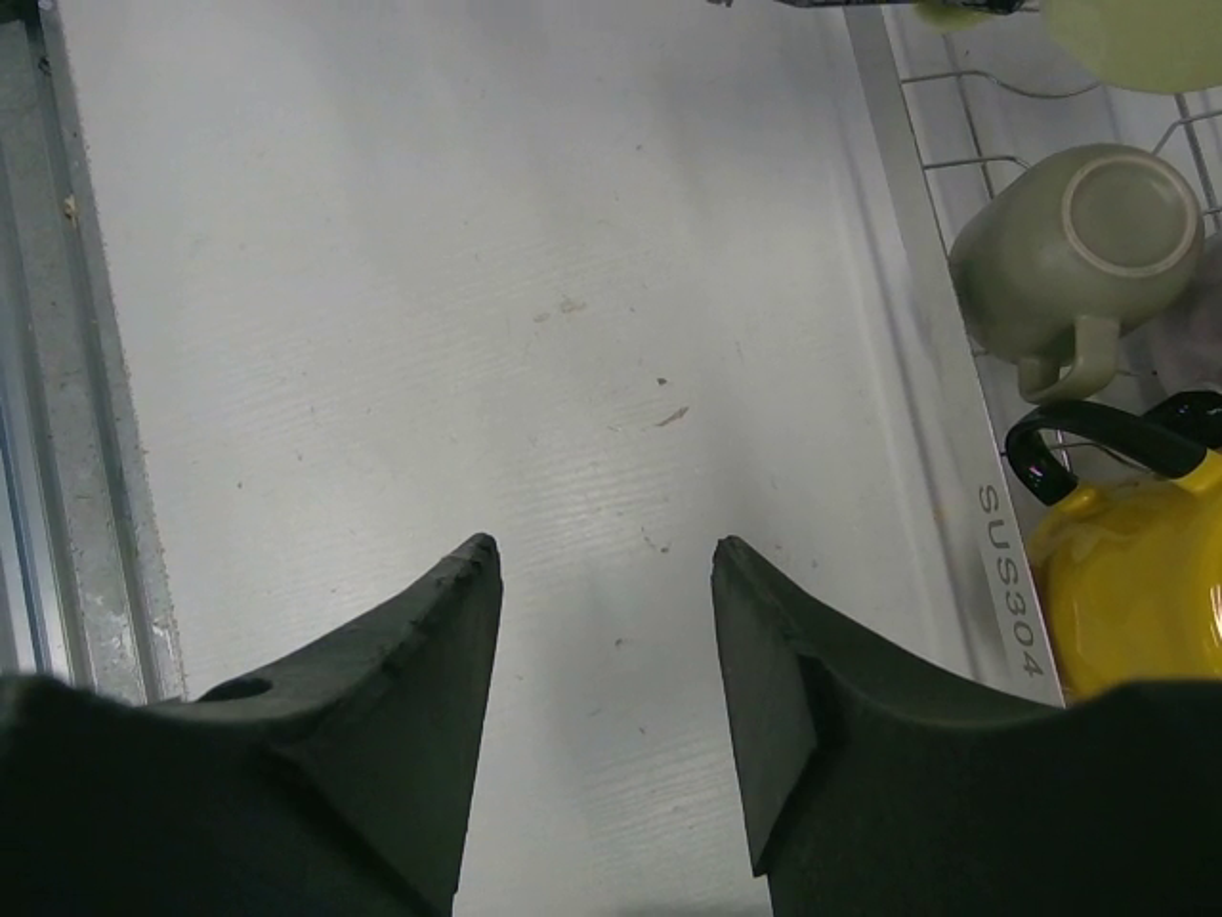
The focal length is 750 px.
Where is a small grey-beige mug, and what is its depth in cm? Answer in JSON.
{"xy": [1060, 241], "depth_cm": 22.5}
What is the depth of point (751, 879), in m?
0.29
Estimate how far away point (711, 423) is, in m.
0.32
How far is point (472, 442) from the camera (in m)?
0.32
